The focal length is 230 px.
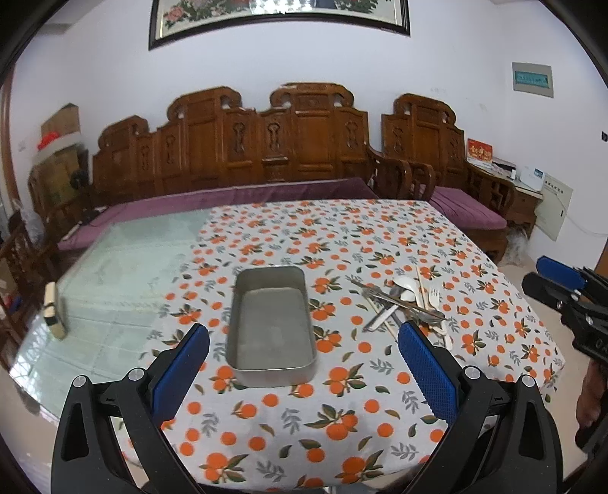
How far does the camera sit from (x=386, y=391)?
27.8 centimetres

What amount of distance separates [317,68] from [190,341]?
1.610 metres

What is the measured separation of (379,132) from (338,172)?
0.430 m

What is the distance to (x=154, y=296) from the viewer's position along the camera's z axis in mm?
439

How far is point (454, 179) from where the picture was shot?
4.598 feet

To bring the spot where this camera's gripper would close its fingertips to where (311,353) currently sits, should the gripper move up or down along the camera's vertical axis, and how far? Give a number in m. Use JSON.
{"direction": "down", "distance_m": 0.111}

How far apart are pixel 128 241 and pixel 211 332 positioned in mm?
561

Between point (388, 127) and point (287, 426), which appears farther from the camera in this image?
point (388, 127)

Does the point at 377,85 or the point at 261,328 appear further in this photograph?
the point at 377,85

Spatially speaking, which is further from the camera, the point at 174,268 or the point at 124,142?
the point at 124,142

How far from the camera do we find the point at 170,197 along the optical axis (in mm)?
1293

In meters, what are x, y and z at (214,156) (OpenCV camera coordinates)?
(-0.569, -0.650, 1.308)

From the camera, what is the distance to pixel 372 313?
1.318ft

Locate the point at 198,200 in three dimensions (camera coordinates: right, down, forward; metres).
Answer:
(-0.598, -0.330, 1.203)

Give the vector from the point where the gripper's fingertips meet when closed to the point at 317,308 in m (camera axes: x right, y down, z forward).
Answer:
(0.026, 0.055, 0.288)

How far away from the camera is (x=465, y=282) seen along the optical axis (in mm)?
455

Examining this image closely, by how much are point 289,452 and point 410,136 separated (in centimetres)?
170.1

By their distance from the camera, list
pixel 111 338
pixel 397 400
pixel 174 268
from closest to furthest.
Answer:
pixel 397 400 → pixel 111 338 → pixel 174 268

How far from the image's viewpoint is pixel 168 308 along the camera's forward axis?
40.9 cm

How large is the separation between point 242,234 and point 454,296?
561 millimetres

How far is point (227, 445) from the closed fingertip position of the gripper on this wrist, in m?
0.240

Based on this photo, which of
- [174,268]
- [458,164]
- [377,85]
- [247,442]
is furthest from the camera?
[458,164]

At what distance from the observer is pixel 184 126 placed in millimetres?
1211

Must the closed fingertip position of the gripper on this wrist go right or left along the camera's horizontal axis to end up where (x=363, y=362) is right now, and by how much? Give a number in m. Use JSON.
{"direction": "right", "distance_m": 0.091}

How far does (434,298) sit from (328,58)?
4.943 ft

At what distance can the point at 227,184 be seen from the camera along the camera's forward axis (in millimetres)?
1375

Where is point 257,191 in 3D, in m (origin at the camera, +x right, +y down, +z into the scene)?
(-0.258, -0.379, 1.261)
